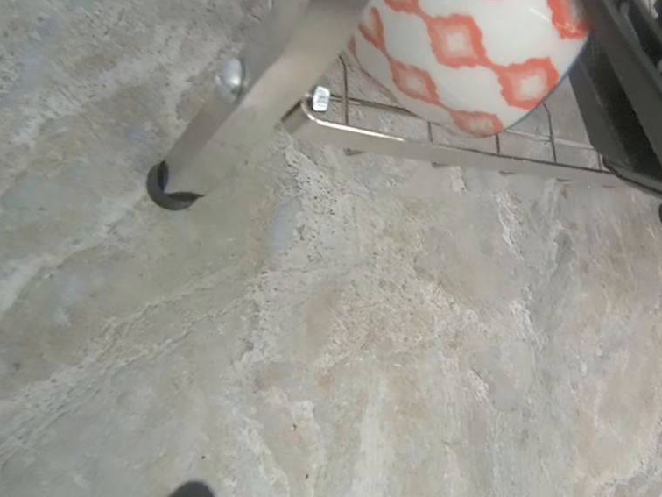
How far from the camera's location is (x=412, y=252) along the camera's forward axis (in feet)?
0.84

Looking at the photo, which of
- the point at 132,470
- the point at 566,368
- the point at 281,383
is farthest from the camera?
the point at 566,368

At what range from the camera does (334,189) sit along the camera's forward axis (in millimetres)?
242

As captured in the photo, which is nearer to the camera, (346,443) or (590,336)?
(346,443)

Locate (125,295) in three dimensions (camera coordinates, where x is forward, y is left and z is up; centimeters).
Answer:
(20.5, 5.7, -1.1)

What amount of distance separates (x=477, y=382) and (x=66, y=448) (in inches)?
5.86

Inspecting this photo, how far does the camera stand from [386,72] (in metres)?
0.15

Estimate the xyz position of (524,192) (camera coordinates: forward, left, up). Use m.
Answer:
(0.293, -0.100, 0.026)

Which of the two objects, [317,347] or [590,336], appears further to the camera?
[590,336]

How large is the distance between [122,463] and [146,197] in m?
0.07

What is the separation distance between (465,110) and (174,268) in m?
0.11

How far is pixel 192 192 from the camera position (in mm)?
206

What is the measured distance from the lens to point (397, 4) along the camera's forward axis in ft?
0.44

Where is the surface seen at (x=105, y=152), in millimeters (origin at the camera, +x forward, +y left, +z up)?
(208, 65, 30)

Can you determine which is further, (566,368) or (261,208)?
(566,368)

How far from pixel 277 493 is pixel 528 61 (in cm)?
15.6

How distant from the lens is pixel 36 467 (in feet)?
0.63

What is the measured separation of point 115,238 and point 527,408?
0.18 m

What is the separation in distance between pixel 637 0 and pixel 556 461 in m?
0.22

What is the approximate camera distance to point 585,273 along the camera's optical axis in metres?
0.31

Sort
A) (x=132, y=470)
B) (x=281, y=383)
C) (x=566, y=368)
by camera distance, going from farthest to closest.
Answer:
(x=566, y=368)
(x=281, y=383)
(x=132, y=470)

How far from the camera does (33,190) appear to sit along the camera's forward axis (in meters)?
0.20

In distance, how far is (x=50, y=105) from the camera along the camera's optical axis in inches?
7.99
